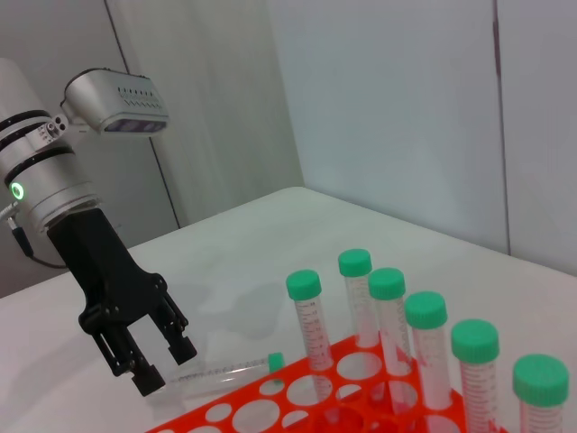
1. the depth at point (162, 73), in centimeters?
135.4 centimeters
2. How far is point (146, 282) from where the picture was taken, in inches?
16.4 inches
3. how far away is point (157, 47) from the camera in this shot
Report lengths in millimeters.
1321 millimeters
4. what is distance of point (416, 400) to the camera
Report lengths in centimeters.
32.0 centimeters
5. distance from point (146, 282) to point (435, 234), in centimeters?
34.3 centimeters
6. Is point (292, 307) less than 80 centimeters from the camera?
yep
